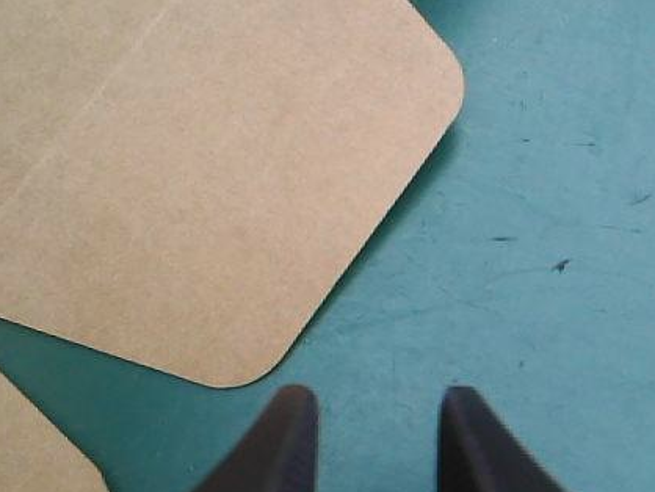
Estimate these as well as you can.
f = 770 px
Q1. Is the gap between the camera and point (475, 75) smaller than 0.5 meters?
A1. yes

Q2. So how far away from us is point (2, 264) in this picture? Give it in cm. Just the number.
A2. 22.8

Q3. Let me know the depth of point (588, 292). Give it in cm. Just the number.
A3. 21.5

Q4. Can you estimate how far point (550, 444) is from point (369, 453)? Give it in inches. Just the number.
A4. 1.9

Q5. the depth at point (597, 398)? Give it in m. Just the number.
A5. 0.205

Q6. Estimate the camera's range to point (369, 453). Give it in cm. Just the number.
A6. 20.5

